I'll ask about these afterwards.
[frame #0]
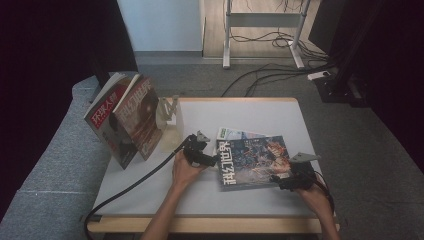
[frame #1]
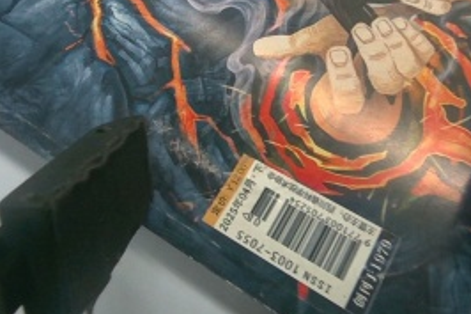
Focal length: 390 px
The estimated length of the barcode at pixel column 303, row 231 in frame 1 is 18 mm.
